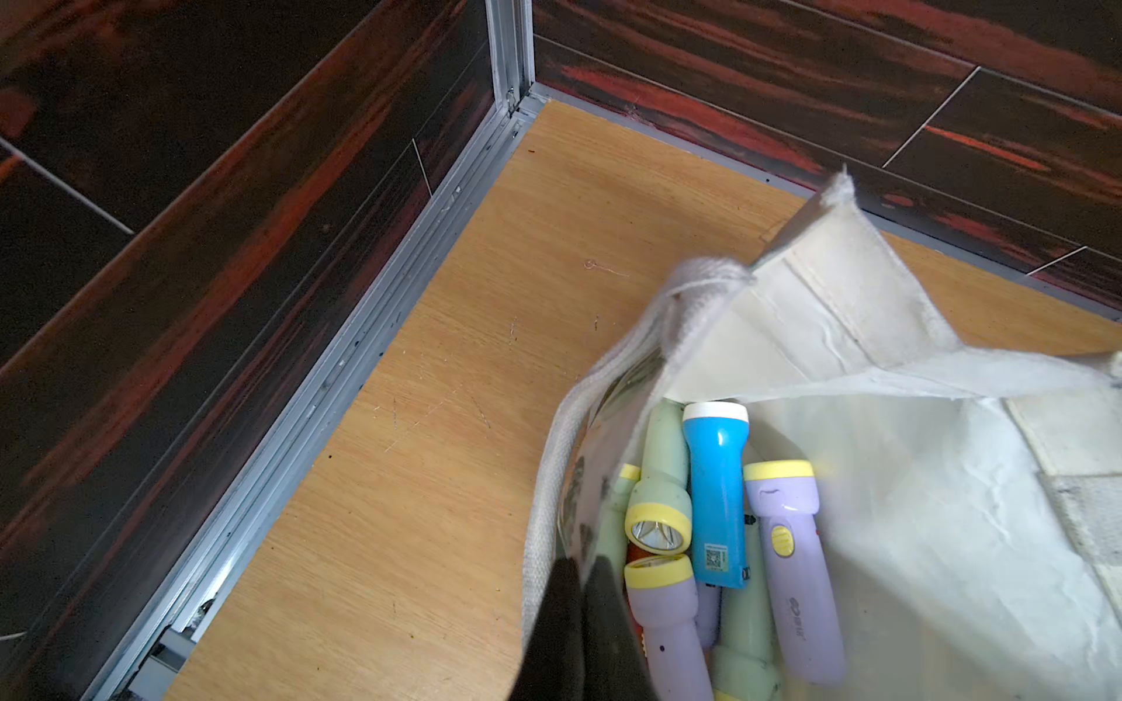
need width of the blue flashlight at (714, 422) About 3 centimeters.
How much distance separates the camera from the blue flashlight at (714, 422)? About 23 centimeters.
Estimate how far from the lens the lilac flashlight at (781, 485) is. About 23 centimeters.
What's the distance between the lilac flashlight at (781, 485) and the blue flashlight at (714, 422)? About 5 centimeters.
